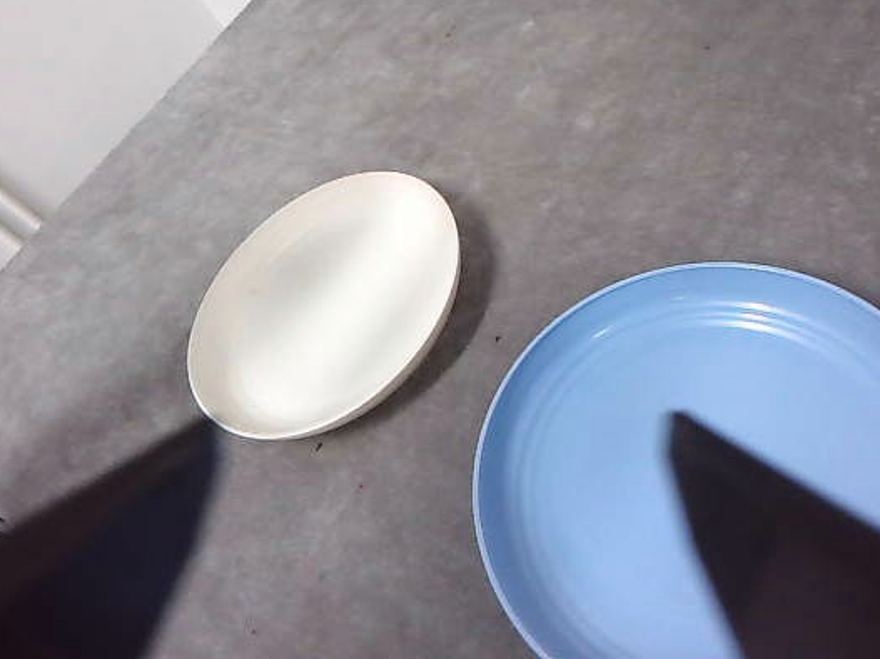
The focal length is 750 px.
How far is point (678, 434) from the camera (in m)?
0.121
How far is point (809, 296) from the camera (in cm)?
33.7
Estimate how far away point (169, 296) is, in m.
0.591
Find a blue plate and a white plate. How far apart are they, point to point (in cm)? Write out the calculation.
Blue plate: at (790, 366), depth ≈ 33.8 cm
White plate: at (331, 301), depth ≈ 50.2 cm
Offset across the image ≈ 23.1 cm
Depth offset = 50.2 − 33.8 = 16.4 cm
Distance = √(offset across the image² + depth offset²) = √(23.1² + 16.4²) = 28.3 cm
